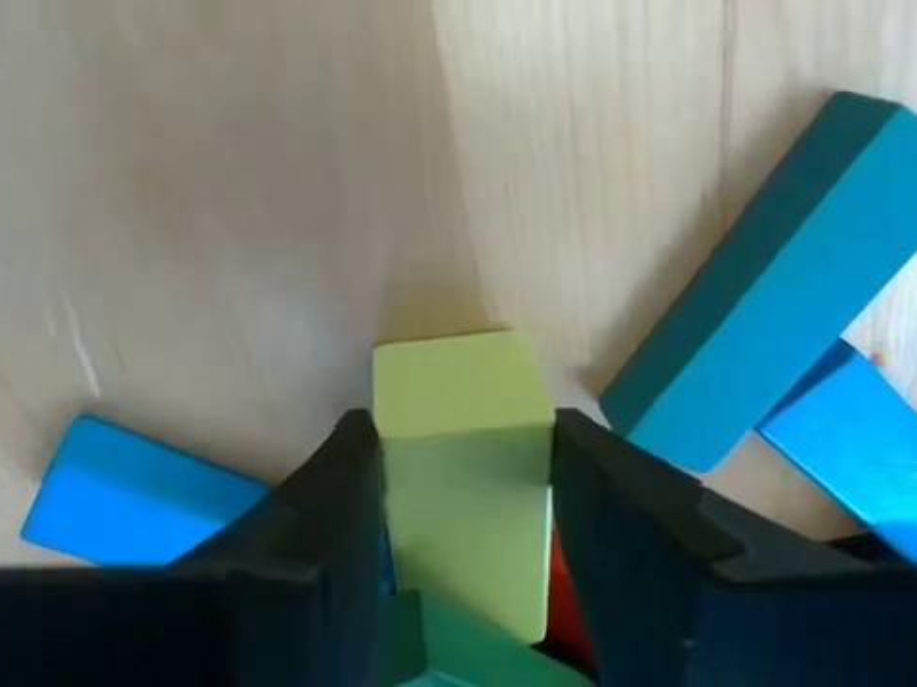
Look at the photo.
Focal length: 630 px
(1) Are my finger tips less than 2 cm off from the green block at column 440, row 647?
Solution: nope
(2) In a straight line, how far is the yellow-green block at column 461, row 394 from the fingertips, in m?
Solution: approx. 0.010 m
